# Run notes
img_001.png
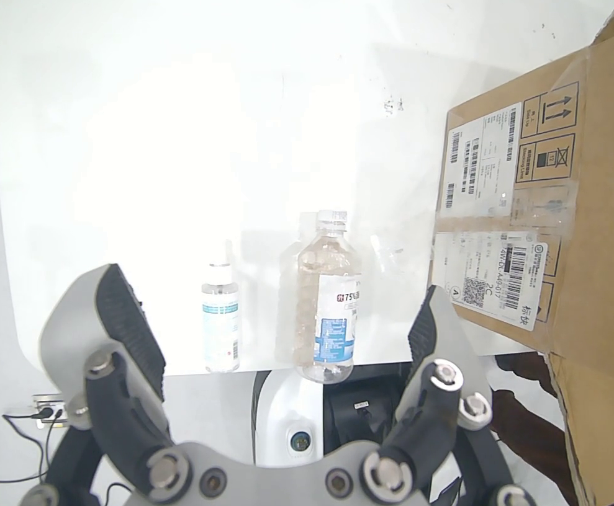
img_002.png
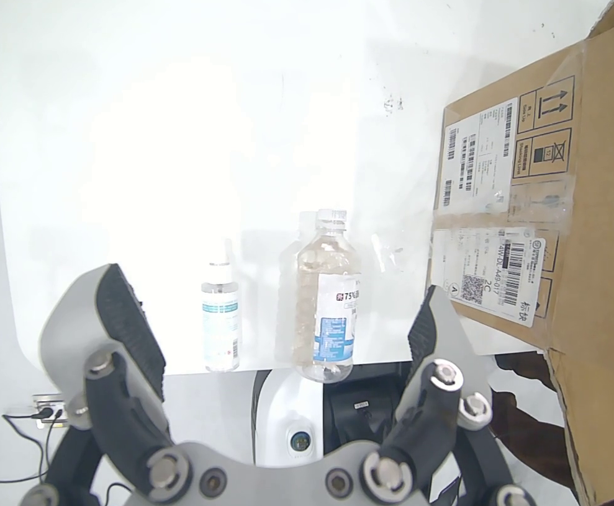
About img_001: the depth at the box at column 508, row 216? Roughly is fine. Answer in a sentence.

Seen from the camera, the box at column 508, row 216 lies at a depth of 28 cm.

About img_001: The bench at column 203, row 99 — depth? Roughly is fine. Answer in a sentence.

The camera sees the bench at column 203, row 99 at a depth of 30 cm.

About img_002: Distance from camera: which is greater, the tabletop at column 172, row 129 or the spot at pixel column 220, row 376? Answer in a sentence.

As for the tabletop at column 172, row 129 and the spot at pixel column 220, row 376, the farther away is the spot at pixel column 220, row 376.

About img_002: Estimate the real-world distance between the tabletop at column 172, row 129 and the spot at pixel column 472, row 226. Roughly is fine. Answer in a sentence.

The straight-line distance between the tabletop at column 172, row 129 and the spot at pixel column 472, row 226 is 32 cm.

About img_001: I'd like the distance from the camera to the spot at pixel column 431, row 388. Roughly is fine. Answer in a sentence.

The photo places the spot at pixel column 431, row 388 at a depth of 8 cm.

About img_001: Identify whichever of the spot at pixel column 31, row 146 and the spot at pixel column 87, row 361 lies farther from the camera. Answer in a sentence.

Out of the spot at pixel column 31, row 146 and the spot at pixel column 87, row 361, the one further from the camera is the spot at pixel column 31, row 146.

